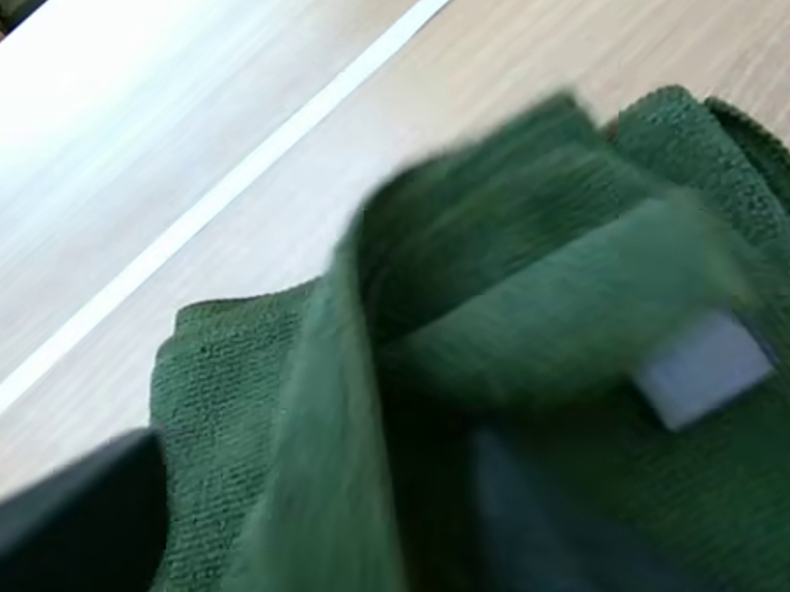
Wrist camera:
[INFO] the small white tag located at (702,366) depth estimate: 0.13 m.
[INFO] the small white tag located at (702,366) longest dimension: 0.02 m.
